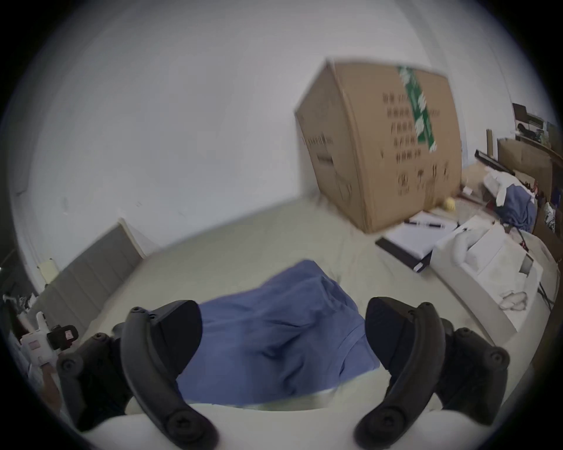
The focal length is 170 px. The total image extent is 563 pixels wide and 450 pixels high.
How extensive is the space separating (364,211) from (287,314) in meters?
0.35

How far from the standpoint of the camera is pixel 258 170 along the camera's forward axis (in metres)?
0.96

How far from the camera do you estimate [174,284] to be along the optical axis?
0.56 m

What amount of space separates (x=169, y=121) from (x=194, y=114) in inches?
7.01

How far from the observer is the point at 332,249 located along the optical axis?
475 mm

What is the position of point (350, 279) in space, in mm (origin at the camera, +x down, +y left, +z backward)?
(126, -162, -357)

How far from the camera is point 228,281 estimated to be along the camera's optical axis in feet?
1.62

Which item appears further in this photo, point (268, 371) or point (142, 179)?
point (142, 179)

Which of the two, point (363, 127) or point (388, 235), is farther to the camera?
point (388, 235)

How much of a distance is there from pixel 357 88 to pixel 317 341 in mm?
558

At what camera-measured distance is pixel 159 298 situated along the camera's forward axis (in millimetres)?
501

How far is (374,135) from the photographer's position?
1.135 feet

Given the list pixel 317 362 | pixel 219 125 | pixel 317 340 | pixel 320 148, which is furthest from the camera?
pixel 219 125

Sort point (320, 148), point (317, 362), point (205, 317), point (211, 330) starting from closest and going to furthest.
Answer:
point (317, 362) < point (211, 330) < point (205, 317) < point (320, 148)

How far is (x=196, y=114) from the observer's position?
766 millimetres

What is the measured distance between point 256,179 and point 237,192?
144mm

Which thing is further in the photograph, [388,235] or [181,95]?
[181,95]

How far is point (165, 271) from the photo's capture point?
0.70 meters

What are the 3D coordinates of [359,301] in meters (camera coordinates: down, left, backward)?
(0.156, -0.161, -0.297)

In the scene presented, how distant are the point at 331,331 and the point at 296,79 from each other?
1.15 m

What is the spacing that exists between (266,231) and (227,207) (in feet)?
1.46

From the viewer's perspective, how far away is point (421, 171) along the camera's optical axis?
388mm

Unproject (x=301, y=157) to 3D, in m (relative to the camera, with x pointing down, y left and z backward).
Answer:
(-0.405, -0.121, -0.942)
